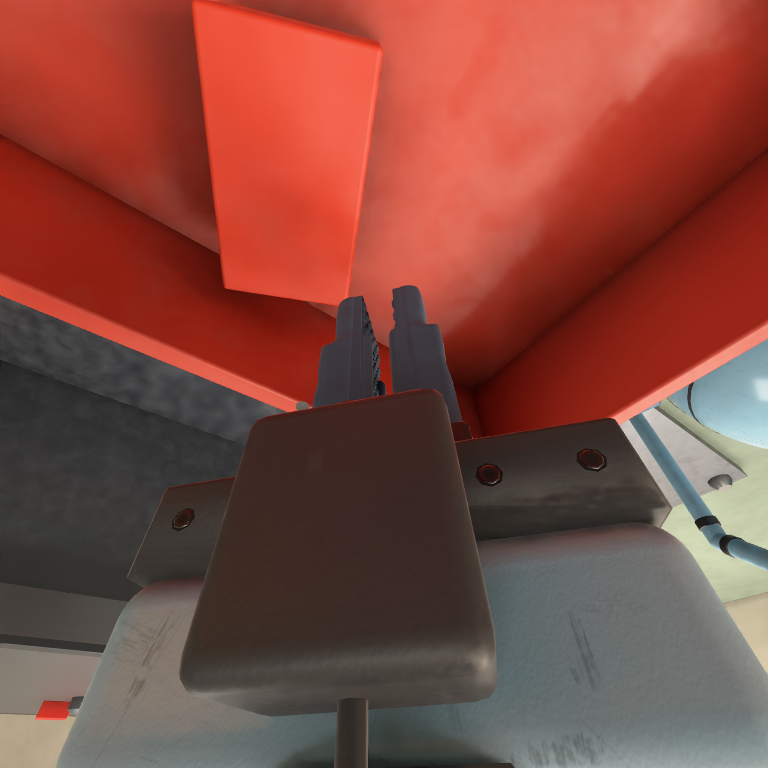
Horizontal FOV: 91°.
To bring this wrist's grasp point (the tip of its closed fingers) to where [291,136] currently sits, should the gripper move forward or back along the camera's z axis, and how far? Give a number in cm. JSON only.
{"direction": "back", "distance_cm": 1.9}

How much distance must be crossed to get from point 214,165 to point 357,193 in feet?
0.18

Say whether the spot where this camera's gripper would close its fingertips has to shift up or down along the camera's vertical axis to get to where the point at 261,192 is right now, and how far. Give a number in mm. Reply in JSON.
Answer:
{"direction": "up", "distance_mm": 51}

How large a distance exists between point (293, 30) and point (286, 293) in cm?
9.5

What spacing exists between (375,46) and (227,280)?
10.9 centimetres

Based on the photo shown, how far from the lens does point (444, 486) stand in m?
0.04

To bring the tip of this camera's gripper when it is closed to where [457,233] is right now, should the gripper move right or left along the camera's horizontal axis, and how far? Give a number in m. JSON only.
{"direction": "right", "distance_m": 0.042}

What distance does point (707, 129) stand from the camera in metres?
0.18

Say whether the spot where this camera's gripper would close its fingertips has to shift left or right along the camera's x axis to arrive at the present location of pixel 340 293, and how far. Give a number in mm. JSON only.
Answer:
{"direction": "left", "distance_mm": 22}

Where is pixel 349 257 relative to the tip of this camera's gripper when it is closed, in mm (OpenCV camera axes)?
(-16, -31, 14)

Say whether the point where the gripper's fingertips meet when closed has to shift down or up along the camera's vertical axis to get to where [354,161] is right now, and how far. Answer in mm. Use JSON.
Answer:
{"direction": "up", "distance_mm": 59}

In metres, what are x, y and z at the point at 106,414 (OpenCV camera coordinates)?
(-1.038, 0.114, 1.398)

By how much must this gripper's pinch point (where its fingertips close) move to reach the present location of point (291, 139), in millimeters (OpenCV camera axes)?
(-34, -64, -18)

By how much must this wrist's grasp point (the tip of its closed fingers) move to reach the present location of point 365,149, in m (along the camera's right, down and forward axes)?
(-0.007, -0.062, -0.015)

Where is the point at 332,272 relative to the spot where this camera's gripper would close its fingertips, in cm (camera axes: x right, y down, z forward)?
(-2.4, -2.6, 1.9)

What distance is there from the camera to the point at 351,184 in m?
0.15

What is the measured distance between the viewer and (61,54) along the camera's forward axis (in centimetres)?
15.8

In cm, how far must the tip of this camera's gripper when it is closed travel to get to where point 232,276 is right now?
7.8

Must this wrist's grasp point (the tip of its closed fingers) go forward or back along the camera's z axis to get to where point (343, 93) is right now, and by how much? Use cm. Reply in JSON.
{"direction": "back", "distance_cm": 2.7}

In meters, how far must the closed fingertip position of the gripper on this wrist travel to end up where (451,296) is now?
0.10
